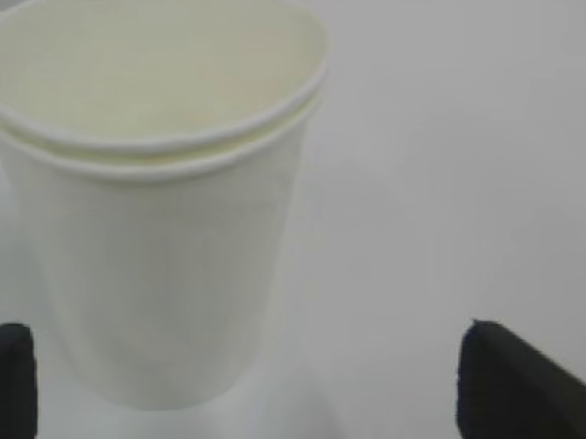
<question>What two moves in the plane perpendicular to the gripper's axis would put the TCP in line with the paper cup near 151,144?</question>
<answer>17 millimeters left, 41 millimeters up</answer>
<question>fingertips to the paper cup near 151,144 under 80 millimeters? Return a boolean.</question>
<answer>True</answer>
